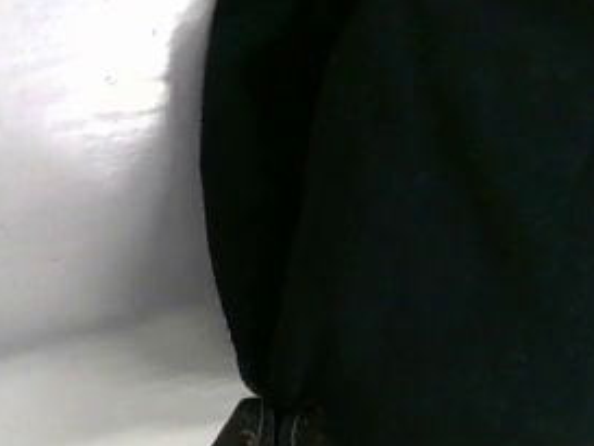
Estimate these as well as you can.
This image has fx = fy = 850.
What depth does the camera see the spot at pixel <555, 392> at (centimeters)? 21.9
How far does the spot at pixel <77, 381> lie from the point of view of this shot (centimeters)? 16.6
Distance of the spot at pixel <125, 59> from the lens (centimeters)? 14.5
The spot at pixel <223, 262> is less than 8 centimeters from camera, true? no
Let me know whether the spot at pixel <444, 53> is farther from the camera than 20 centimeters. no
